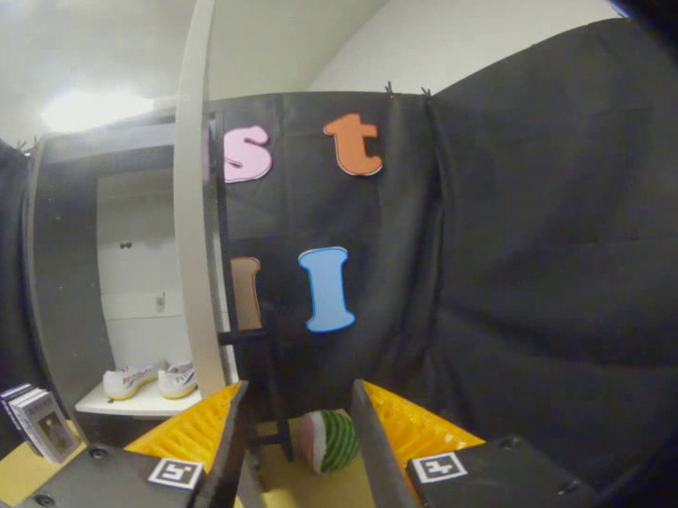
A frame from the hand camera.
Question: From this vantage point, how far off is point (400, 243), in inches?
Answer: Looks like 39.8 inches.

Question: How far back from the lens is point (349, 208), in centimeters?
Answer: Approximately 100.1 centimeters.

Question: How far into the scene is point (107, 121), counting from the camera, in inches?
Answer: 16.3 inches from the camera.

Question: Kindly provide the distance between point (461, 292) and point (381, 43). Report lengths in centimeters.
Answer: Roughly 158.7 centimeters in a straight line.

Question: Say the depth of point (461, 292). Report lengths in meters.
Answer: It's roughly 0.958 meters from the lens.

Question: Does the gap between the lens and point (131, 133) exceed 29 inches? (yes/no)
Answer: no

